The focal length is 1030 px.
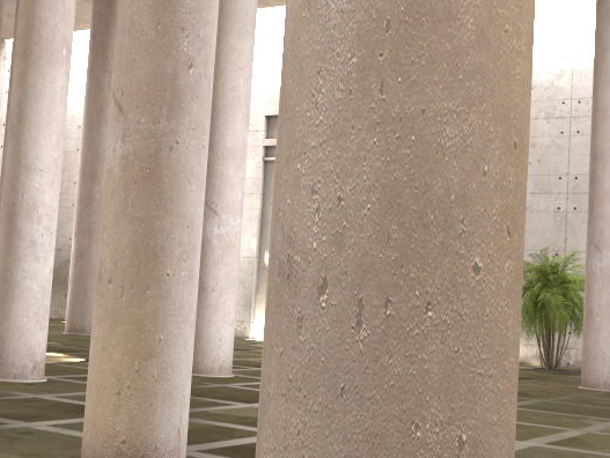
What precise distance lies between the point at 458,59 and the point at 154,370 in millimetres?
5210

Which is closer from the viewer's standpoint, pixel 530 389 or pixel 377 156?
pixel 377 156

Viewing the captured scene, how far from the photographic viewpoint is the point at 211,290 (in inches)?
682

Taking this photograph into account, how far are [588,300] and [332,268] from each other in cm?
1826

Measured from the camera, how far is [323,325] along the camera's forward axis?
2.92 metres

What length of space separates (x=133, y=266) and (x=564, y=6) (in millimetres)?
23629

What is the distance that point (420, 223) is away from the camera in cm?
287

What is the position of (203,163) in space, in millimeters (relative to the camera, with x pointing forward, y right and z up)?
(7999, -795, 511)

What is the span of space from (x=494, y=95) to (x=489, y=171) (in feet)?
0.74

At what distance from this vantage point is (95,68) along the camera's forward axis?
29.1m

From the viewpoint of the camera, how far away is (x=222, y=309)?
683 inches

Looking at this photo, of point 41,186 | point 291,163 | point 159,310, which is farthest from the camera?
point 41,186

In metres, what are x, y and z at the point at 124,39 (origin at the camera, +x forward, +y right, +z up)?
(7.90, -1.40, 1.46)

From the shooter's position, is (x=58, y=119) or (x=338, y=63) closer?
(x=338, y=63)

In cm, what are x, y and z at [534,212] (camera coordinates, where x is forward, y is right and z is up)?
(2865, 639, 47)

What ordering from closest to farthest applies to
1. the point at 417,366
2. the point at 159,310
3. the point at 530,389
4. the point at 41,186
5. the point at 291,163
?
1. the point at 417,366
2. the point at 291,163
3. the point at 159,310
4. the point at 41,186
5. the point at 530,389

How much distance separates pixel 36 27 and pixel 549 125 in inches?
696

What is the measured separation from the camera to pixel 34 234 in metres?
14.4

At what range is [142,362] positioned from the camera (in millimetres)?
7624

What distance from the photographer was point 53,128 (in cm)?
1458

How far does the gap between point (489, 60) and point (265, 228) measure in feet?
101

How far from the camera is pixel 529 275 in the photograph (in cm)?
2637
